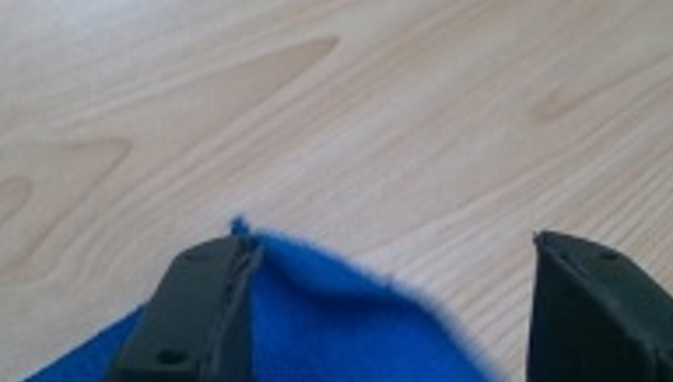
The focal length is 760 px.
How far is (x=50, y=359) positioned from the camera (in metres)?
0.148

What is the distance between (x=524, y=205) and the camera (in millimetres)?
210

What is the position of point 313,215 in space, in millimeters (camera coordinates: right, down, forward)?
(-6, 6, 187)

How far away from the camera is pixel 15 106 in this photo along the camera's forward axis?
179mm

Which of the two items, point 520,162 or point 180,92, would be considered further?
point 520,162

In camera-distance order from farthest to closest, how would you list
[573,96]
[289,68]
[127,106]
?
[573,96] → [289,68] → [127,106]

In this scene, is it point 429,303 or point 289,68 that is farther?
point 289,68

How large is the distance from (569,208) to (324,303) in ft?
0.274

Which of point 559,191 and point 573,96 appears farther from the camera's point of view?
point 573,96

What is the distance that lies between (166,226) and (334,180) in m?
0.045

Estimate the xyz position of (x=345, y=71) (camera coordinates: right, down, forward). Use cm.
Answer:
(0.2, -3.3, 21.8)

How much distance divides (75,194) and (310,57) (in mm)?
79

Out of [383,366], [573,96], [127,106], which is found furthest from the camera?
[573,96]

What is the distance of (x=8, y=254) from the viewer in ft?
0.519

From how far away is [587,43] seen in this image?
0.852 ft

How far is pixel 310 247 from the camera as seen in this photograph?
18.0cm

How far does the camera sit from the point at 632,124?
24.3cm

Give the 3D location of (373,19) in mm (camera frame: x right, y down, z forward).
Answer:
(11, -51, 235)

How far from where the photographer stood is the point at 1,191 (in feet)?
0.545

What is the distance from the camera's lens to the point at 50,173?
17.2 cm

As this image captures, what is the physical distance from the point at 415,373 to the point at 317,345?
0.88 inches

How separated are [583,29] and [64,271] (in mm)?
189

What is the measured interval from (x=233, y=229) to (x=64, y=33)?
0.070 metres
